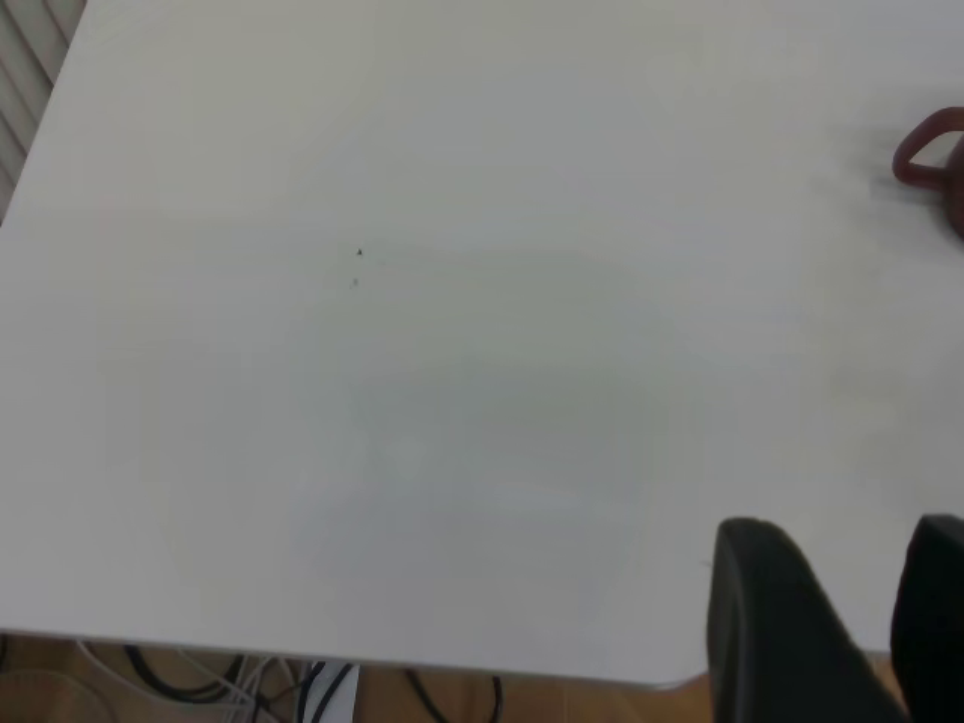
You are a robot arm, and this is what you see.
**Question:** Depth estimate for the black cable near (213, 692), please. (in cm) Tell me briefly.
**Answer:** Roughly 135.4 cm.

